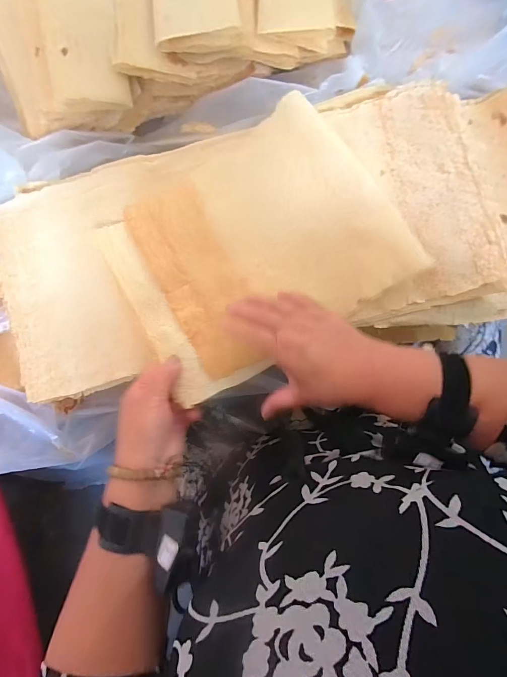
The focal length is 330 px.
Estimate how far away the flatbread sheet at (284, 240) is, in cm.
39.7
